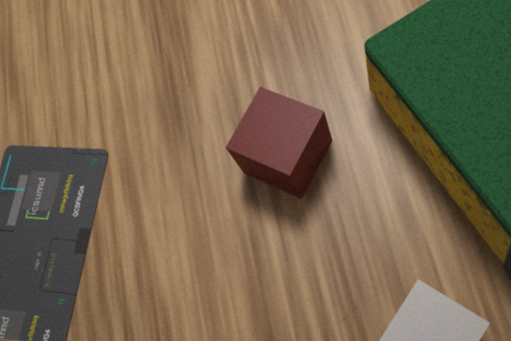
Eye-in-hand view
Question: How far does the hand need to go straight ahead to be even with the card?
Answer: ~5.0 inches.

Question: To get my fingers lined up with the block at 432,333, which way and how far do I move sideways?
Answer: 2.3 inches to the right.

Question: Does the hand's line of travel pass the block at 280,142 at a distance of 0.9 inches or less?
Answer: No.

